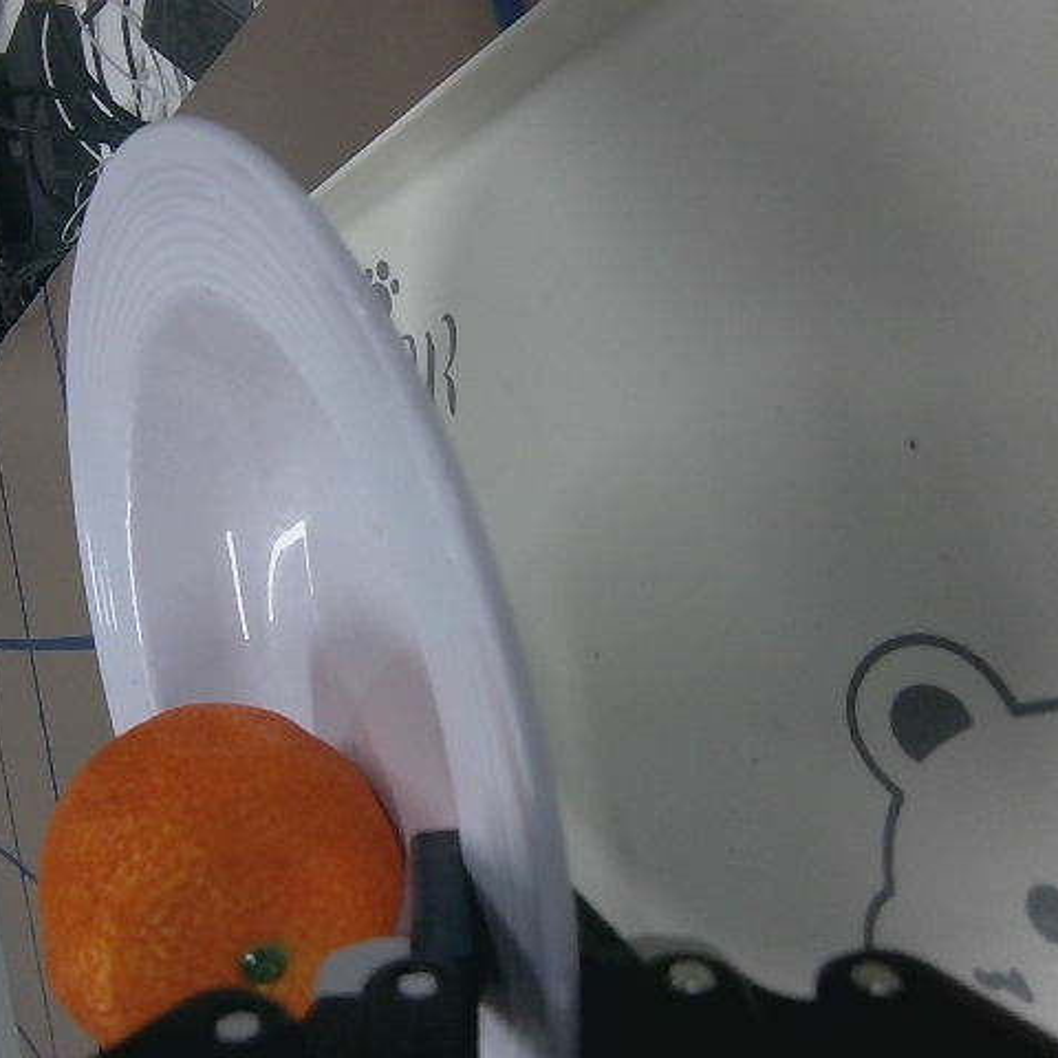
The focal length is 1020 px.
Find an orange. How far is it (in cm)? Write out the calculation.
Position in the image: (223, 849)
Edge pixels: (41, 895), (395, 834)
Size in pixels = sqrt((395 - 41)**2 + (895 - 834)**2) = 359 px
Physical size ~ 6.4 cm
Depth = focal length * physical size / size in pixels = 1020 * 6.4 / 359 = 18.2 cm
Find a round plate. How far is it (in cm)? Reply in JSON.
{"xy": [283, 549], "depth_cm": 23.4}
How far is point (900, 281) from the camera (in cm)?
18.8
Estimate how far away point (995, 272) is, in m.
0.175
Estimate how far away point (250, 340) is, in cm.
19.4
